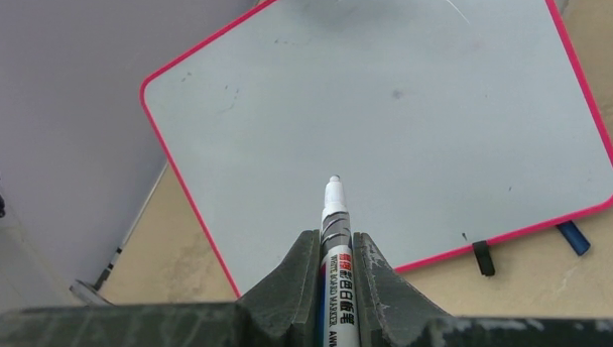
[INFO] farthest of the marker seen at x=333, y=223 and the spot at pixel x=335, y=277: The marker seen at x=333, y=223
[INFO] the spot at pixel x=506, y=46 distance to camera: 35.9cm
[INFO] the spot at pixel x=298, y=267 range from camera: 10.7cm
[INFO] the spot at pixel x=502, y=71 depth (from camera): 36.6cm
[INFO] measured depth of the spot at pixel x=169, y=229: 73.0cm
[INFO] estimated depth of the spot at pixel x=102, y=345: 3.5cm
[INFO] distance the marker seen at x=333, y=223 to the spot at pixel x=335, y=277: 4.5cm
